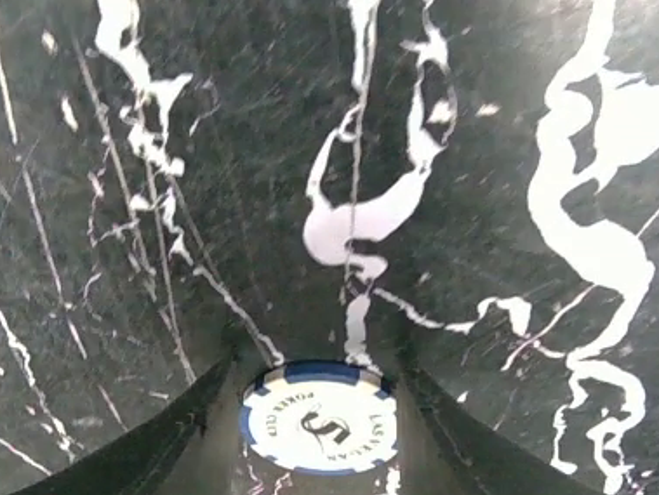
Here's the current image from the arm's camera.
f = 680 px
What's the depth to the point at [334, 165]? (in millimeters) 116 mm
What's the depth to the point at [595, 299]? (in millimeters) 132 mm
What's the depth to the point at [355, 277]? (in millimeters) 131 mm
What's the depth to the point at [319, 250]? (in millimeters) 128 mm
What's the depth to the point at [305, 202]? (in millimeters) 121 mm
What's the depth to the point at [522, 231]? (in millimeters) 123 mm
